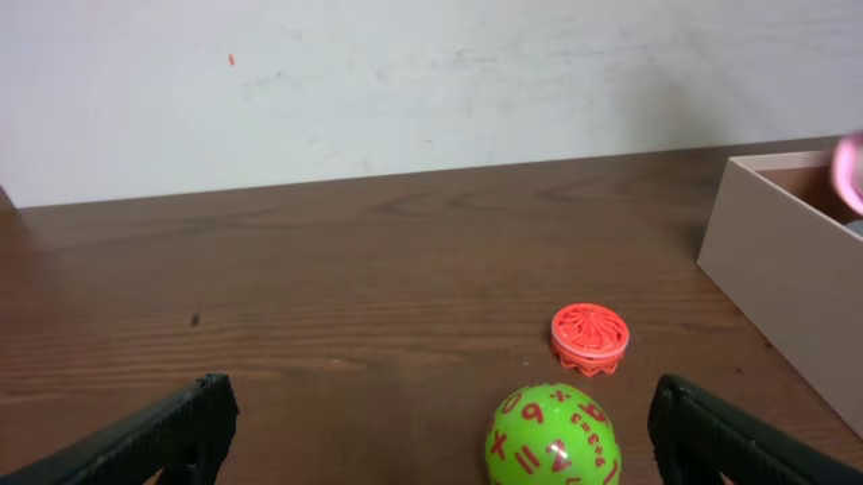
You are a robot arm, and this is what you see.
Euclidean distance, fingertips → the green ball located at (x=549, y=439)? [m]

around 0.126 metres

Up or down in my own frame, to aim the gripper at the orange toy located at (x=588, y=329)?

down

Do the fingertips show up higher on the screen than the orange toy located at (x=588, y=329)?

no

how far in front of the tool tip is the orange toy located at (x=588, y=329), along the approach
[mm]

around 175 millimetres

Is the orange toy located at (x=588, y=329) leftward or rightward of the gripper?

right

